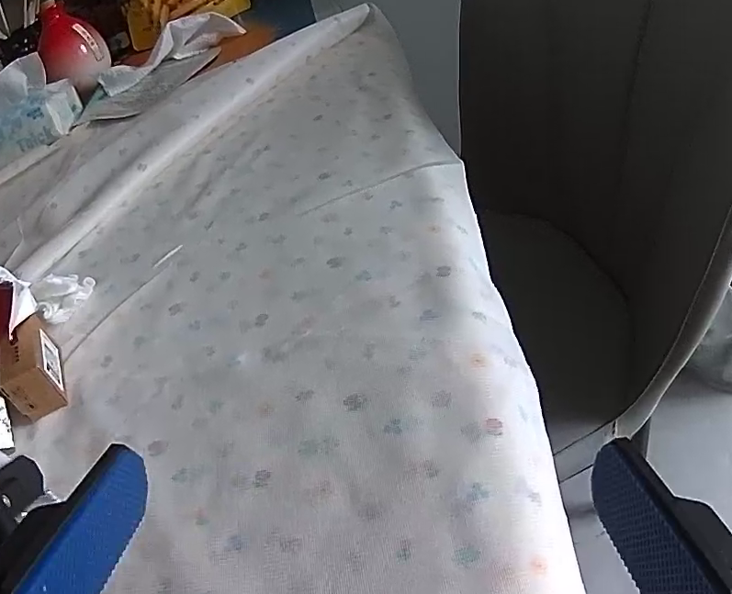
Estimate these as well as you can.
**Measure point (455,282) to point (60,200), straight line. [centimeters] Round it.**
33 cm.

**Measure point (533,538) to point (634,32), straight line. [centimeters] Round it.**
51 cm.

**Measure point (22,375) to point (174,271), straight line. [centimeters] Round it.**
11 cm.

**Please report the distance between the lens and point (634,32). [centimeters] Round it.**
48 cm.

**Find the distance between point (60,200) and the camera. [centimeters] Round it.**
40 cm.

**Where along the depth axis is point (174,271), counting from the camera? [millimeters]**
317 mm.

